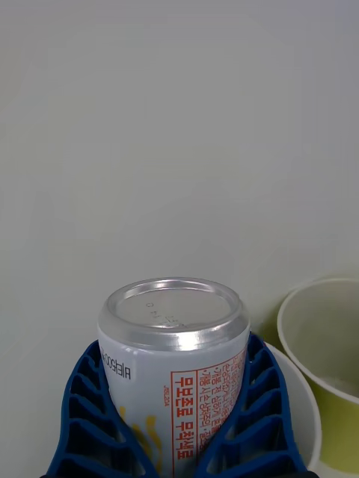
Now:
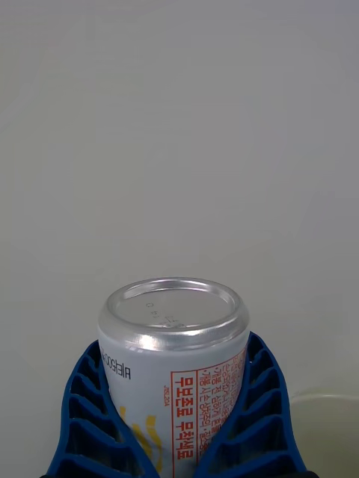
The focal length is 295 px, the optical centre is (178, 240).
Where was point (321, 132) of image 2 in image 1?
[348, 79]
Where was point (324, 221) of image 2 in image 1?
[346, 154]
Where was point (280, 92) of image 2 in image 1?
[314, 48]
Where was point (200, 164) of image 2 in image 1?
[248, 122]
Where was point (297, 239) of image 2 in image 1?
[323, 170]
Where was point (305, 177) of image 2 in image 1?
[332, 120]
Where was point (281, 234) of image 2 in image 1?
[310, 167]
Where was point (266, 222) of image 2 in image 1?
[299, 160]
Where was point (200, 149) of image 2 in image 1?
[247, 109]
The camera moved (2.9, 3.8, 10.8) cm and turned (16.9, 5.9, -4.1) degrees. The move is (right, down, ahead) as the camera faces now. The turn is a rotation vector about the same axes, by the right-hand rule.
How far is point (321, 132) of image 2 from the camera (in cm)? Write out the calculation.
Same point in image 1: (348, 79)
Lens distortion: small
Corrected for the turn = (348, 79) rotated by (-16.9, -5.9, 4.1) degrees = (302, 193)
Parallax in y = 193 − 132 = 61 px
Pixels from centre = 193 − 240 = -47 px
Depth = (focal length × move down − pixels from centre × move ahead) / parallax = (295 × 3.8 − (-47) × 10.8) / 61 = (1121 − (-507.6)) / 61 = 1628.6 / 61 = 26.7 cm
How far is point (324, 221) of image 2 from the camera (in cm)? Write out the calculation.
Same point in image 1: (346, 154)
Lens distortion: small
Corrected for the turn = (346, 154) rotated by (-16.9, -5.9, 4.1) degrees = (305, 255)
Parallax in y = 255 − 221 = 34 px
Pixels from centre = 255 − 240 = 15 px
Depth = (focal length × move down − pixels from centre × move ahead) / parallax = (295 × 3.8 − 15 × 10.8) / 34 = (1121 − 162) / 34 = 959 / 34 = 28.2 cm
